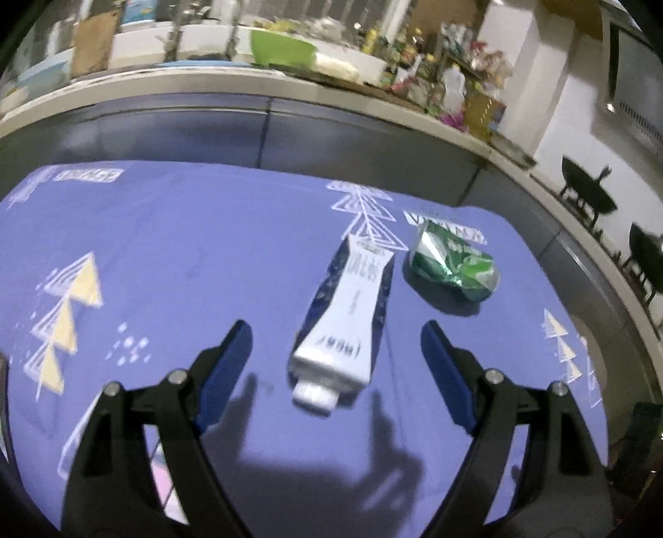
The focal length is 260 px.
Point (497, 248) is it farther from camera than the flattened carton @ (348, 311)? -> Yes
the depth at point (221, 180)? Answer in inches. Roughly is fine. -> About 12in from the camera.
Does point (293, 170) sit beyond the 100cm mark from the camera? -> No
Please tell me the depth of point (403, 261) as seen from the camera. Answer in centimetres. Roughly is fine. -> It's about 28cm away.
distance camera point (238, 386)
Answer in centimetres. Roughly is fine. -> 14cm, roughly.
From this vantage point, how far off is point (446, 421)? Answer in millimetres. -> Roughly 162mm from the viewpoint.
